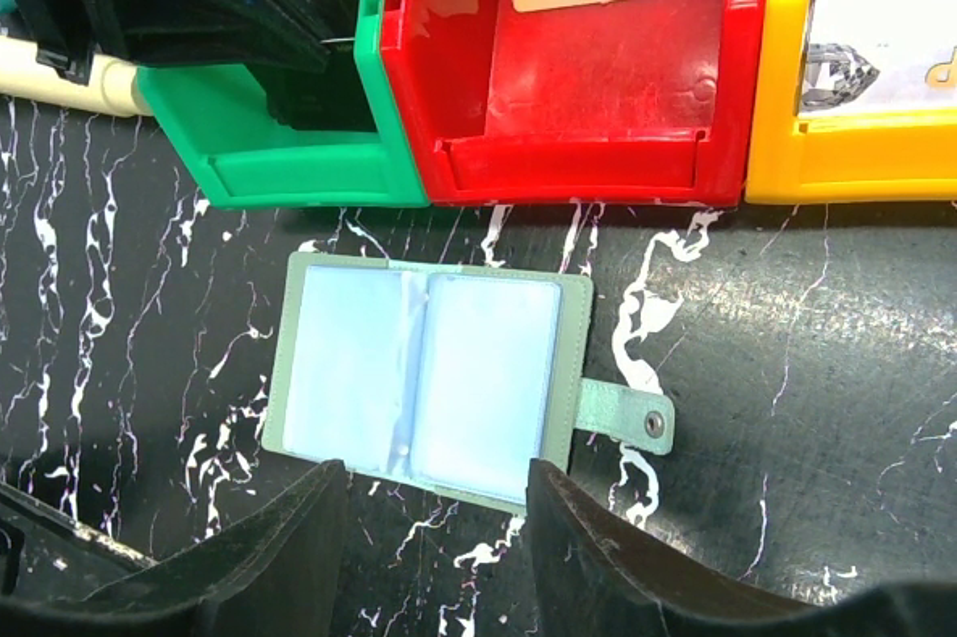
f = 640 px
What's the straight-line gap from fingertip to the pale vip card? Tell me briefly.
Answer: That's about 21.9 cm.
